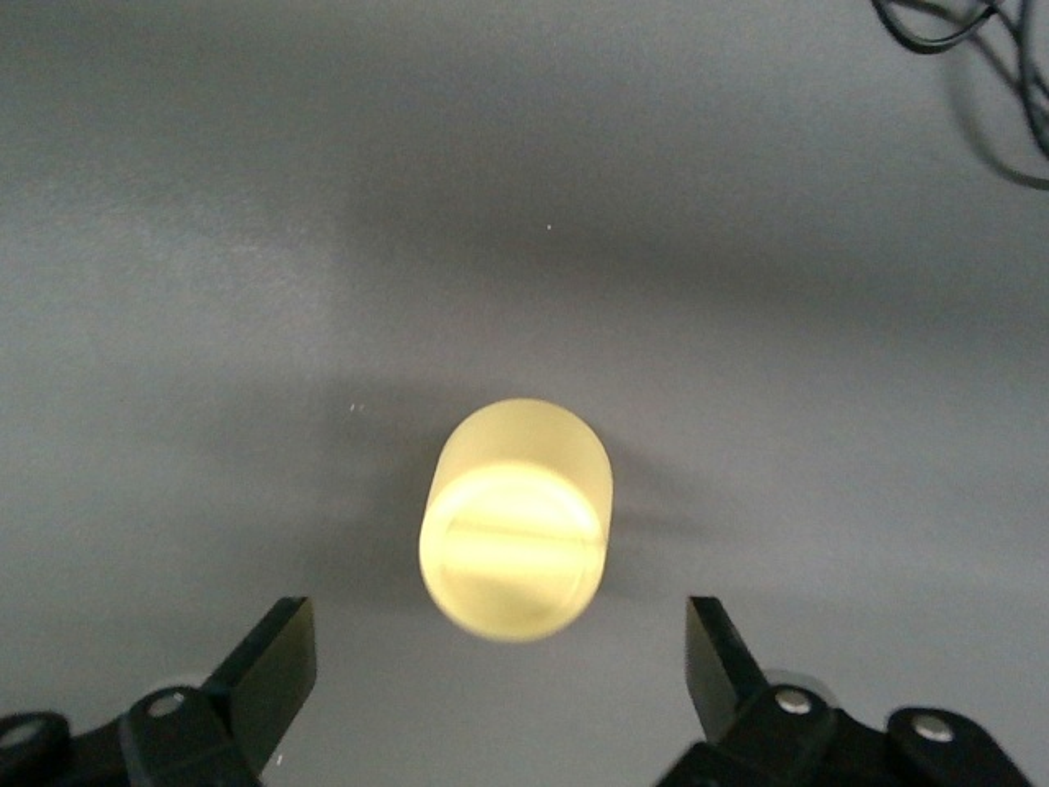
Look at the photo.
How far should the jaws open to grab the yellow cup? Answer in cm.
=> Approx. 5.7 cm
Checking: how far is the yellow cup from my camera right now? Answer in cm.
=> Approx. 18.6 cm
